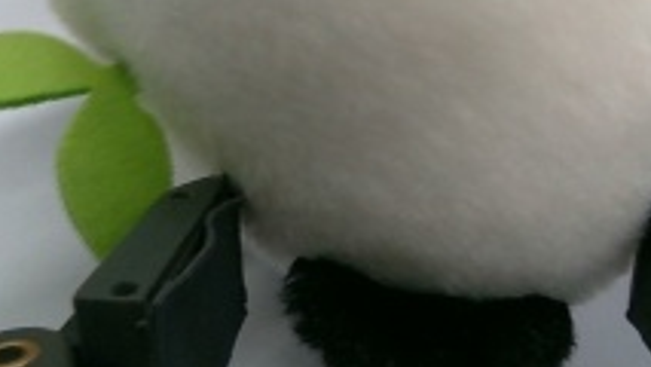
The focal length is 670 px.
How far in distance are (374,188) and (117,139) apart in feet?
0.173

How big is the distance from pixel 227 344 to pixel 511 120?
0.167 feet

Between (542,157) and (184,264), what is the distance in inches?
2.10

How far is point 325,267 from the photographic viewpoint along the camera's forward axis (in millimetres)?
97

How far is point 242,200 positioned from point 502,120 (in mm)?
40

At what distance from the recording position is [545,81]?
9.3 cm

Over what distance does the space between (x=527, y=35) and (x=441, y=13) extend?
0.041 feet

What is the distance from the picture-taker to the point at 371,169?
0.089 m

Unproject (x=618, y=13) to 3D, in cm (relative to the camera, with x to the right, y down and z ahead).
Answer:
(4.3, -2.5, 9.3)

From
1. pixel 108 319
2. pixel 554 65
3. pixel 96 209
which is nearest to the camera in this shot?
pixel 108 319

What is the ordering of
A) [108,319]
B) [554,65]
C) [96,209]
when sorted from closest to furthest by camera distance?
[108,319], [554,65], [96,209]

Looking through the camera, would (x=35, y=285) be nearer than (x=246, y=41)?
No

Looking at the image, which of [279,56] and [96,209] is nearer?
[279,56]

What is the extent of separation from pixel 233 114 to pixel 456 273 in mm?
38

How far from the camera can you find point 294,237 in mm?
99

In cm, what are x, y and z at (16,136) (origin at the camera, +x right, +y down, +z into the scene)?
(-7.1, -1.1, 16.1)

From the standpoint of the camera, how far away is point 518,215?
8.6 cm

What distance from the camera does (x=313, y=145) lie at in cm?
10.4

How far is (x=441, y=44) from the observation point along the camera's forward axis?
0.301 ft

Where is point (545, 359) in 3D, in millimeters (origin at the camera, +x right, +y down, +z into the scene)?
(30, 24, 88)

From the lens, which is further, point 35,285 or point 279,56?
point 35,285

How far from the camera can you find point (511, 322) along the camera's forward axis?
0.294 feet

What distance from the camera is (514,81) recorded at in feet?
0.305
